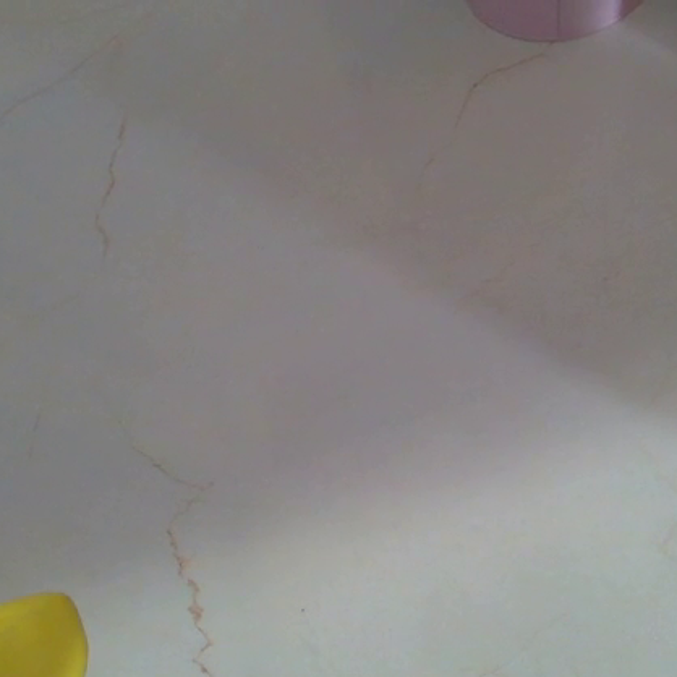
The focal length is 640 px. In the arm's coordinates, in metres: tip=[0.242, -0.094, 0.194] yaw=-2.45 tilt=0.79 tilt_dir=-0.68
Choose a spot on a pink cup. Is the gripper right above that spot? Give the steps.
Pink cup: at (548, 28)
Spot straight below the gripper: (487, 606)
Gap right in the image ≈ 0.048 m
Gap up in the image ≈ 0.277 m
Image right, in the arm's axes = (cos(yaw), sin(yaw)) = (cos(-2.45), sin(-2.45)) = (-0.770, -0.638)
Image up, in the arm's axes = (-sin(yaw), cos(yaw)) = (0.638, -0.770)
Move = gap right × image right + gap up × image up = 0.048 × (-0.770, -0.638) + 0.277 × (0.638, -0.770) = (0.140, -0.244) m
New position = tip + move = (0.242, -0.094) + (0.140, -0.244) = (0.382, -0.338) m
Distance to move = √(0.140² + (-0.244)²) = 0.281 m
Lined up (within 0.02 m)? 0.281 ≥ 0.02, so no
